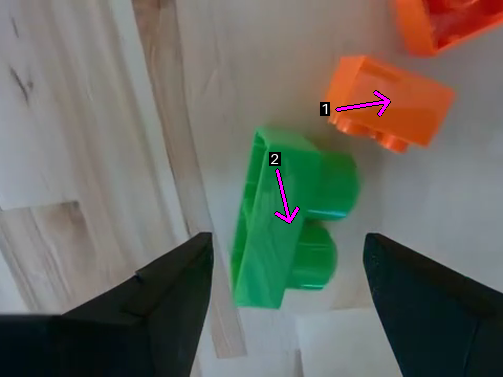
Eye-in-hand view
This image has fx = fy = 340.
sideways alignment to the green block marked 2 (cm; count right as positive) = -0.2
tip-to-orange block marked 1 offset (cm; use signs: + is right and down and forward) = [2.8, -4.6, 1.0]
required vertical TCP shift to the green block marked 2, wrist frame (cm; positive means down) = -0.5
